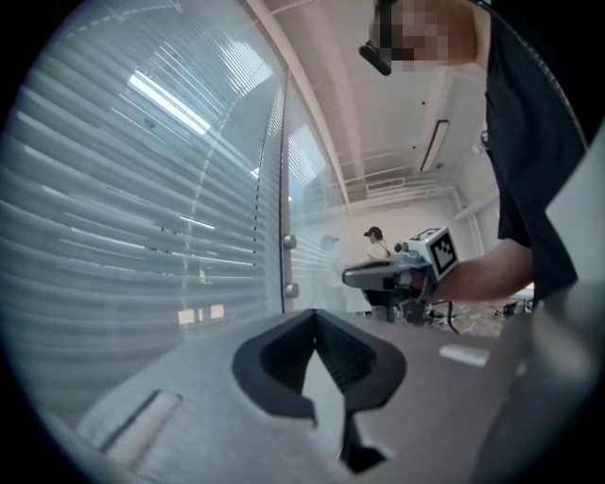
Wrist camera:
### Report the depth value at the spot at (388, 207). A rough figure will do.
349cm

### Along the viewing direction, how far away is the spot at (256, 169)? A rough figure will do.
27cm

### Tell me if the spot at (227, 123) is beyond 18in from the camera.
no

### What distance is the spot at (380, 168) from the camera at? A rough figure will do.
301cm

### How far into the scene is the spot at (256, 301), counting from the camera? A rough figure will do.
22cm

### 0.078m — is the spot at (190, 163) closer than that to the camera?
no

